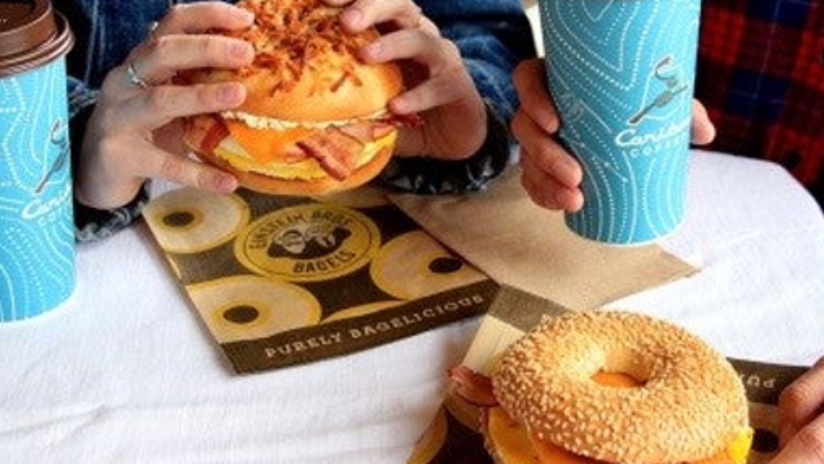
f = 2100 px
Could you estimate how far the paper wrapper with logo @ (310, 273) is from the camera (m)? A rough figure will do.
roughly 1.02 metres
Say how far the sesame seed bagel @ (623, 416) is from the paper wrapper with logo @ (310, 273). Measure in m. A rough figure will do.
roughly 0.22 metres
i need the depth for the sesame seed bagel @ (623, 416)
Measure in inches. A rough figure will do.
roughly 34 inches
